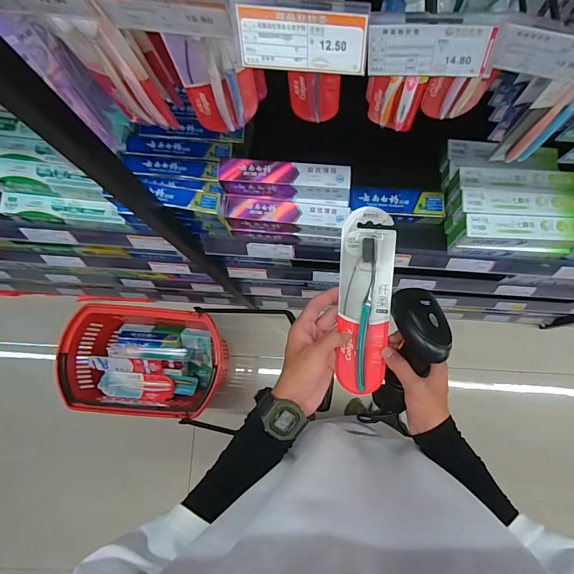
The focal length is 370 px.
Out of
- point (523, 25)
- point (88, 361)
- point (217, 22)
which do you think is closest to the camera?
point (523, 25)

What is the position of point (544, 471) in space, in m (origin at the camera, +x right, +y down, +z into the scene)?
(1.074, 0.767, 1.350)

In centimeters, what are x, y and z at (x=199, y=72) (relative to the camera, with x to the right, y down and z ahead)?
(-8.7, -22.8, 44.5)

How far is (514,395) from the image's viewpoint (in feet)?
4.765

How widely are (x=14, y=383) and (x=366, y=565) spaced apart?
174.9 cm

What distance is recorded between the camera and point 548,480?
133.8cm

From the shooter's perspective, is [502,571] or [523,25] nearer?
[502,571]

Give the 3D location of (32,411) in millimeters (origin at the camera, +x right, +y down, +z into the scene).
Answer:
(-994, 511, 1641)

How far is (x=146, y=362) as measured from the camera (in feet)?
4.129

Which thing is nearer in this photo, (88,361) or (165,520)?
(165,520)

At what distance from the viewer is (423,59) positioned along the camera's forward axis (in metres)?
0.304

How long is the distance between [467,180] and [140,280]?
3.143ft

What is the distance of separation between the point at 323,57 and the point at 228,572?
0.385 metres

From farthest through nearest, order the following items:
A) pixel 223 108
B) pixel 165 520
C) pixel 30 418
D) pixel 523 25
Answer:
1. pixel 30 418
2. pixel 223 108
3. pixel 165 520
4. pixel 523 25

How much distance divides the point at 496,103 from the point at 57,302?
1856 millimetres

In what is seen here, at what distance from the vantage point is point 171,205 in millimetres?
643

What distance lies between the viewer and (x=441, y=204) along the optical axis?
2.323 feet

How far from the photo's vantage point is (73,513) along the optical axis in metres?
1.677

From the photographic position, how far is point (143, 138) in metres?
0.739

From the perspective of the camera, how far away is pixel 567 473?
1311 millimetres

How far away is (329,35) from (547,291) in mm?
881

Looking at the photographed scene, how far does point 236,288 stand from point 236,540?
0.900 meters

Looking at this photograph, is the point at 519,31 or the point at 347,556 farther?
the point at 519,31
